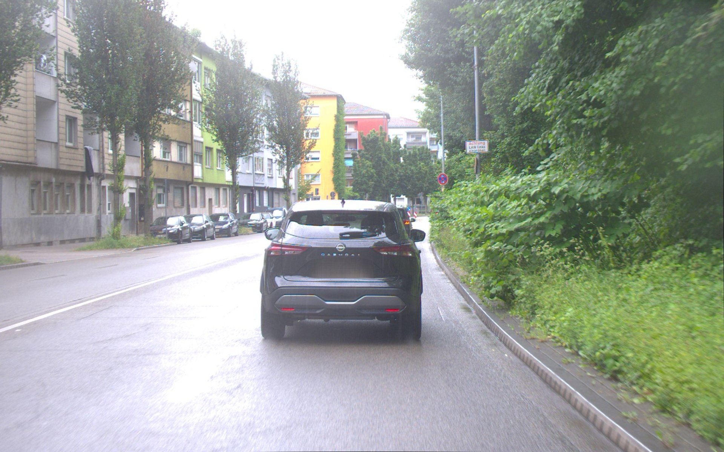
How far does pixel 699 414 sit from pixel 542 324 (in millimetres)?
6699

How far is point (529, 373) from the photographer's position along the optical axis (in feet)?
39.1

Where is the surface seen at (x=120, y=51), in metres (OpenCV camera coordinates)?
(-10.03, -7.09, 54.08)

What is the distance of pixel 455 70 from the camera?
47089mm

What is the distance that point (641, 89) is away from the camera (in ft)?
47.1

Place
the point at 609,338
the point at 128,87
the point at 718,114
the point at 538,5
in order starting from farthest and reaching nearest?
the point at 128,87, the point at 538,5, the point at 718,114, the point at 609,338

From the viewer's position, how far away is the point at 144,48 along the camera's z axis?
55096mm

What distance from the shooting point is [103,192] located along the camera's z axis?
213 ft

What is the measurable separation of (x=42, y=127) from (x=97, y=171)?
926cm

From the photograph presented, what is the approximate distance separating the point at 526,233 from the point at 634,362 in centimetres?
795

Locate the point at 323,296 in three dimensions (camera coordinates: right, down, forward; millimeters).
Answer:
(-378, 779, 13457)

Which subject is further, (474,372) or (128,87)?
(128,87)

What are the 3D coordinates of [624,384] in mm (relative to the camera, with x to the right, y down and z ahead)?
(2075, 1268, 10126)

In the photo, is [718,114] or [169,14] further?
[169,14]

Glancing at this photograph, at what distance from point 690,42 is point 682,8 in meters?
0.75

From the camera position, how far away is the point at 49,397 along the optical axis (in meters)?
10.3

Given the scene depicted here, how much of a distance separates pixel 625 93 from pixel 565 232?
210 cm

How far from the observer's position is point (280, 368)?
1190cm

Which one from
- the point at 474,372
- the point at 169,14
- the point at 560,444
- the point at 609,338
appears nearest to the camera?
the point at 560,444

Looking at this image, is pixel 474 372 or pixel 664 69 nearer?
pixel 474 372

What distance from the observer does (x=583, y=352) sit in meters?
11.9

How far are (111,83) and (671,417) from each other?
154 feet

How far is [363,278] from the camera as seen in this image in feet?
44.3
